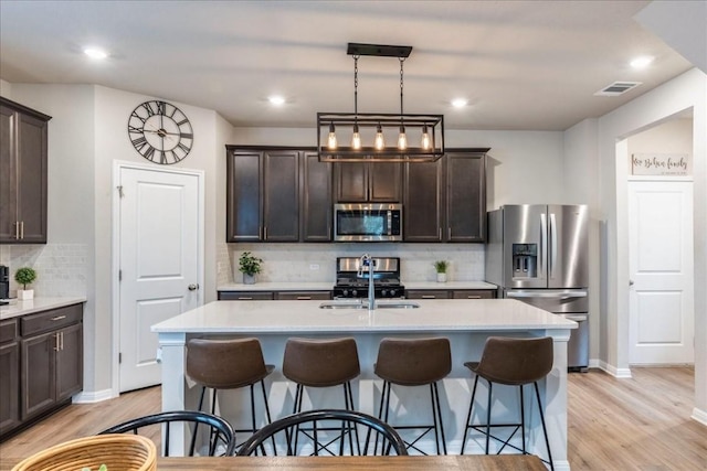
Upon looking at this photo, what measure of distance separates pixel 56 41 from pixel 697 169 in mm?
4846

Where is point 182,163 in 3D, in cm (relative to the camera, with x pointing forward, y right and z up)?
(414, -173, 73)

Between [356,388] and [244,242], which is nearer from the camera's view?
[356,388]

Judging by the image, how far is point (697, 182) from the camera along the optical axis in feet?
10.5

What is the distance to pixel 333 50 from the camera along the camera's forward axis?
2969 millimetres

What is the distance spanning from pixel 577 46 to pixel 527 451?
9.10ft

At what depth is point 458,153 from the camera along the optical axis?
4824 millimetres

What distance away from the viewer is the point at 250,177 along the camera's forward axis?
4.72 m

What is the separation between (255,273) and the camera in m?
4.83

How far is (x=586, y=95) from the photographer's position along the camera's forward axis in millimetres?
3889

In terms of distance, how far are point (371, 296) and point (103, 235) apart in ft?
8.25

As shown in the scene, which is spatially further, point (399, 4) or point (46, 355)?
point (46, 355)

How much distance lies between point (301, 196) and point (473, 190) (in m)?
2.02

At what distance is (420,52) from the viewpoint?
299cm

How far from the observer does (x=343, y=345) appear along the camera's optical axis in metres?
2.26

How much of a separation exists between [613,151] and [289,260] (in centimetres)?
379

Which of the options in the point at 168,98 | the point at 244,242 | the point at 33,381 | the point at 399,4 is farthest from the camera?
the point at 244,242

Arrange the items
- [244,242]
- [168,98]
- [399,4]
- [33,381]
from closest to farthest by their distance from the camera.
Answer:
[399,4]
[33,381]
[168,98]
[244,242]

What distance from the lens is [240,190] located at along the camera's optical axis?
471 cm

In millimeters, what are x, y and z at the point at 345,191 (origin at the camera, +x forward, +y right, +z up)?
(4770, -97, 515)

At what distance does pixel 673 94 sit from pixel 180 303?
16.0 feet

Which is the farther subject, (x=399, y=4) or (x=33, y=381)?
(x=33, y=381)

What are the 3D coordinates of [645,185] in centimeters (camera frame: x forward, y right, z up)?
(458, 327, 56)
